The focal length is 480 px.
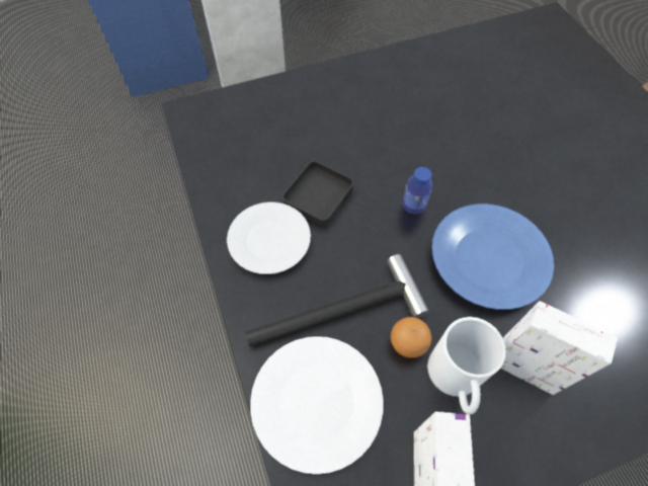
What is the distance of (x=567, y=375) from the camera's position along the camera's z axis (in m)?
0.662

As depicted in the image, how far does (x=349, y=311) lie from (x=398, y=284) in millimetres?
94

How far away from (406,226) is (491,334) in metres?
0.276

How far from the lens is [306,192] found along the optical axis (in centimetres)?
92.0

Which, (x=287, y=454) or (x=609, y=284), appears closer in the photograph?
(x=287, y=454)

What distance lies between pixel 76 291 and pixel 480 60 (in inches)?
62.21

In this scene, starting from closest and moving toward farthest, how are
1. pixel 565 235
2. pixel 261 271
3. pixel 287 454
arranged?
pixel 287 454 → pixel 261 271 → pixel 565 235

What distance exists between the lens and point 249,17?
1833 mm

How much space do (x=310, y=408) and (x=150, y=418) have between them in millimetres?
1057

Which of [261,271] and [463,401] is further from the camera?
[261,271]

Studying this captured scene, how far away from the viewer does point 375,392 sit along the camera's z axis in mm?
721

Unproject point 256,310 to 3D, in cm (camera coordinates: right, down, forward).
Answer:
(-11.3, 11.3, 80.2)

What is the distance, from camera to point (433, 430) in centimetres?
57.1

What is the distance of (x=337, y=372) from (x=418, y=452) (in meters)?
0.165

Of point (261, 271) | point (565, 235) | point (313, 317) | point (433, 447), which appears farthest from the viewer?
point (565, 235)

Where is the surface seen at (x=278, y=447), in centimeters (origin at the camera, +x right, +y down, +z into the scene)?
(-6.5, 29.2, 68.4)

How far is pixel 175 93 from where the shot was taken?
231.3 centimetres

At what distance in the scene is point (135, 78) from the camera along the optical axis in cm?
221.8

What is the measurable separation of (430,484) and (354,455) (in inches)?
5.43

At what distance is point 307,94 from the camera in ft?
3.471

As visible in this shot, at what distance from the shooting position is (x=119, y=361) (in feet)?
5.433

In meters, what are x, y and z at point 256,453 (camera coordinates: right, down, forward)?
(-0.213, 0.665, 1.511)
